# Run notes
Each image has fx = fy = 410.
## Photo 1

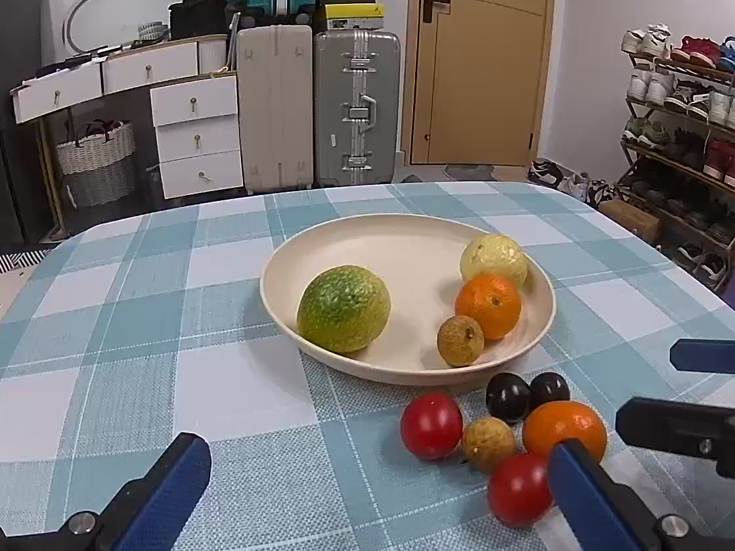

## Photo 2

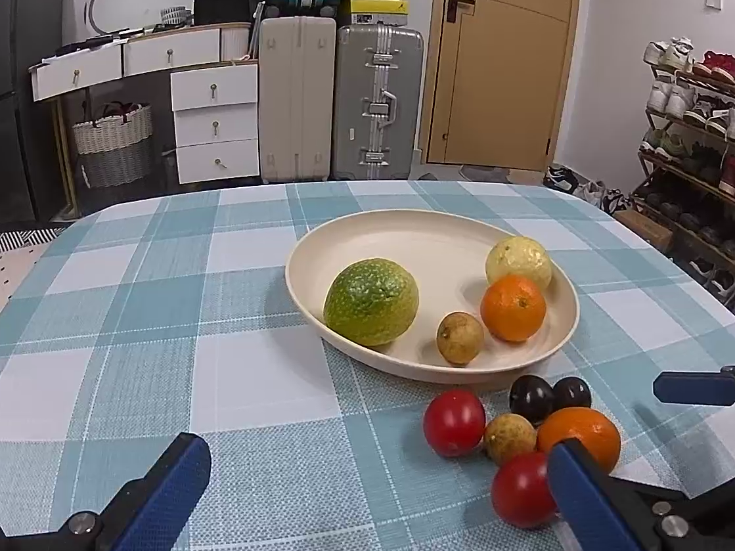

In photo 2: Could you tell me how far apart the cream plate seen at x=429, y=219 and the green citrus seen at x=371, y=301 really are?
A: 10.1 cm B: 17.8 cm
B
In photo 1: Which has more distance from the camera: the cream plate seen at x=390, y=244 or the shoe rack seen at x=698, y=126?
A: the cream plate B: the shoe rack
B
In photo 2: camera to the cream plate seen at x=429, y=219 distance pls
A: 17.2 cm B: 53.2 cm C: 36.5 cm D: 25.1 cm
C
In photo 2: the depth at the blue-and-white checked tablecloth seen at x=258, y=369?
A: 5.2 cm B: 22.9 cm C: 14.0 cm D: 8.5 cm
B
